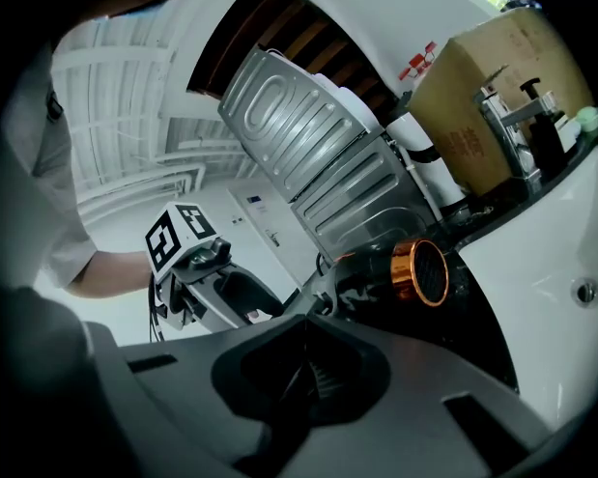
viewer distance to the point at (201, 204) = 1.90m
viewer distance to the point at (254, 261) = 2.07m
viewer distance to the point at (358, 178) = 0.50m
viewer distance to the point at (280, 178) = 0.67m
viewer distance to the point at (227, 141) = 1.67m
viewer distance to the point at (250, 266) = 2.00m
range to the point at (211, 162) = 1.94m
